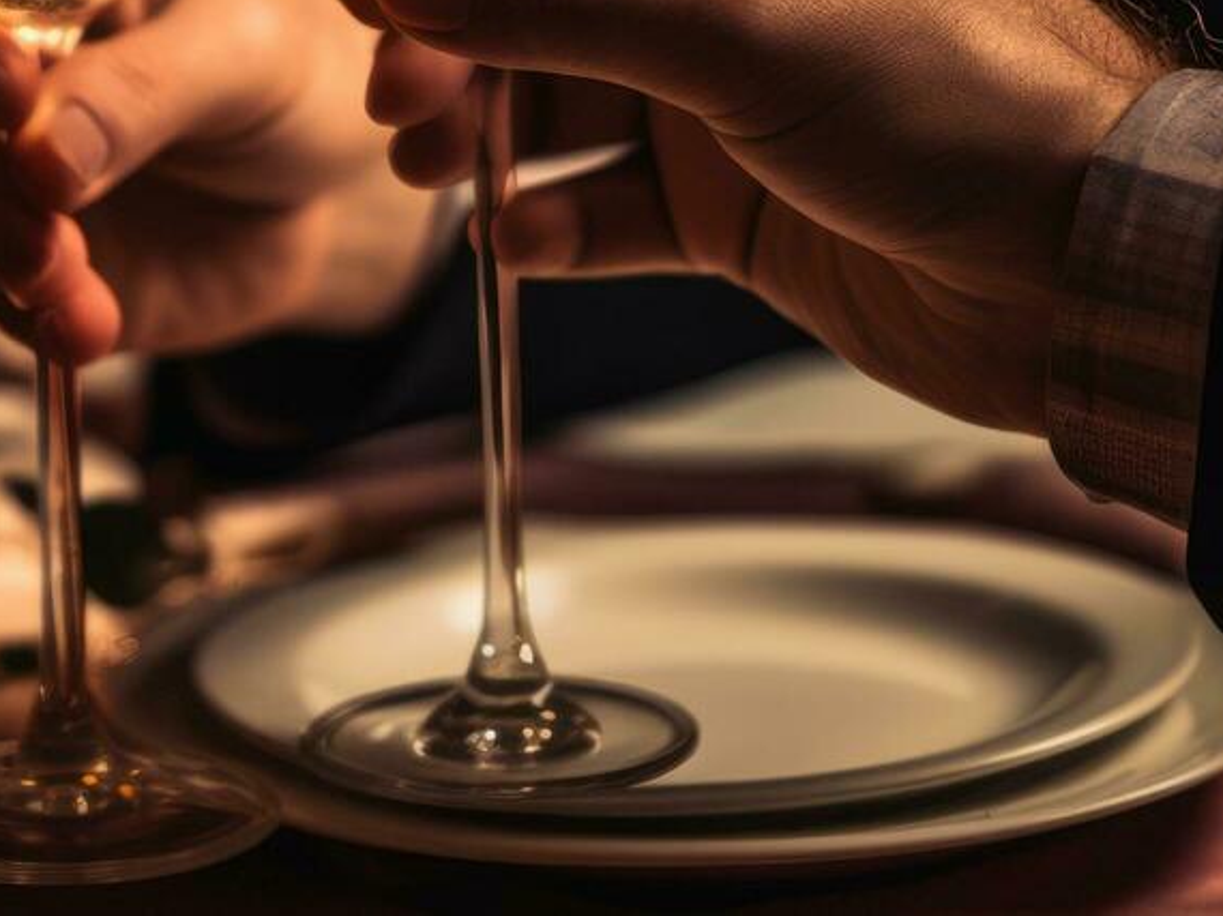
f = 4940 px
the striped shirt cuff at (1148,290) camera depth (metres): 0.730
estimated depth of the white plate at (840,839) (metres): 0.691
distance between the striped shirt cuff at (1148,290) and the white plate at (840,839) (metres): 0.097
